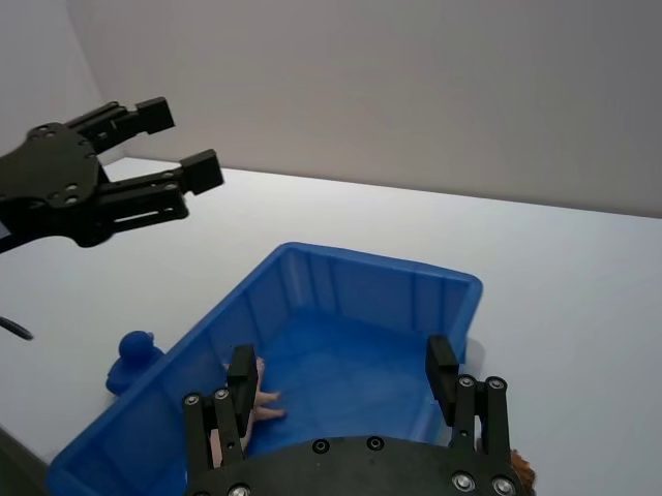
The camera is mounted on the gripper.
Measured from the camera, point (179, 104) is seventy-two centimetres away.
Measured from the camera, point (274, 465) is ten centimetres away.
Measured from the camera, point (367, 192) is fifty-nine centimetres away.
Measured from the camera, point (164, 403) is twenty-seven centimetres away.
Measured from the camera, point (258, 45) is fifty-eight centimetres away.
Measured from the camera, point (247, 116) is sixty-six centimetres away.
